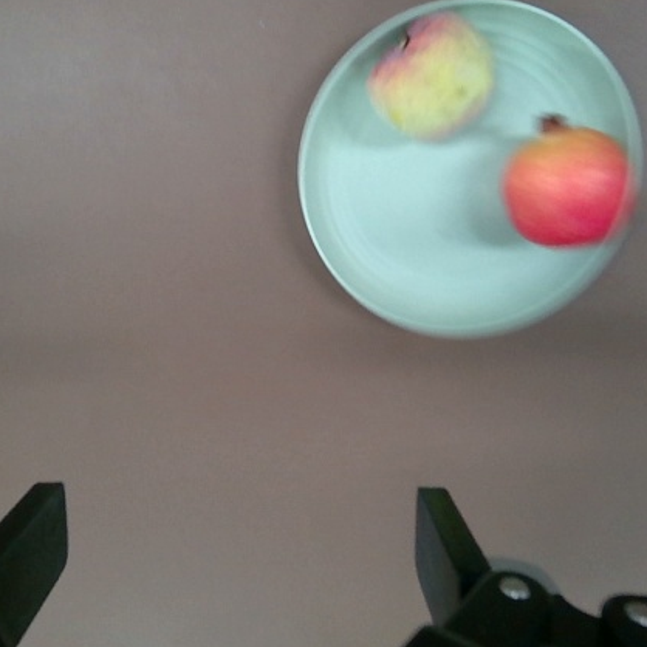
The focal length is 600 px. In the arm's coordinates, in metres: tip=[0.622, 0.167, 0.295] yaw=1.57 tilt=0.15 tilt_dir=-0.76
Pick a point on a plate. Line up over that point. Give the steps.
Plate: at (410, 229)
Spot straight below the gripper: (308, 274)
Error right in the picture ~ 0.074 m
Error up in the picture ~ 0.034 m
Picture right, in the arm's axes = (cos(yaw), sin(yaw)) = (cos(1.57), sin(1.57)) = (0.001, 1.000)
Picture up, in the arm's axes = (-sin(yaw), cos(yaw)) = (-1.000, 0.001)
Move = error right * picture right + error up * picture up = 0.074 * (0.001, 1.000) + 0.034 * (-1.000, 0.001) = (-0.034, 0.074) m
New position = tip + move = (0.622, 0.167) + (-0.034, 0.074) = (0.588, 0.241) m
Distance to move = sqrt((-0.034)**2 + 0.074**2) = 0.081 m
Already lined up (within 0.02 m)? 0.081 >= 0.02, so no
